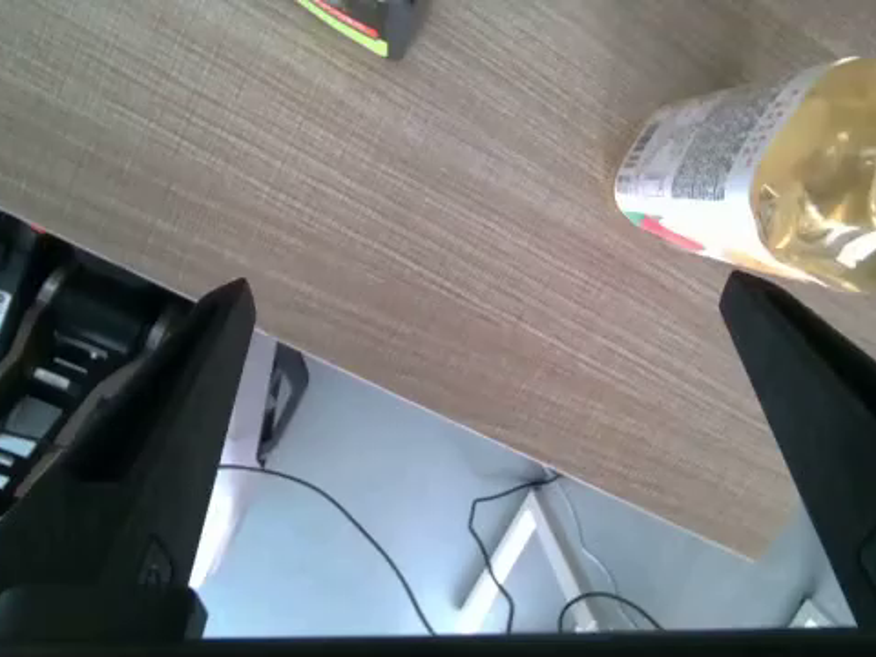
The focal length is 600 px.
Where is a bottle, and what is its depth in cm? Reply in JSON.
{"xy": [831, 179], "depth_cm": 16.3}
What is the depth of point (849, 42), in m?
0.292
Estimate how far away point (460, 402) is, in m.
0.319
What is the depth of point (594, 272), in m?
0.308
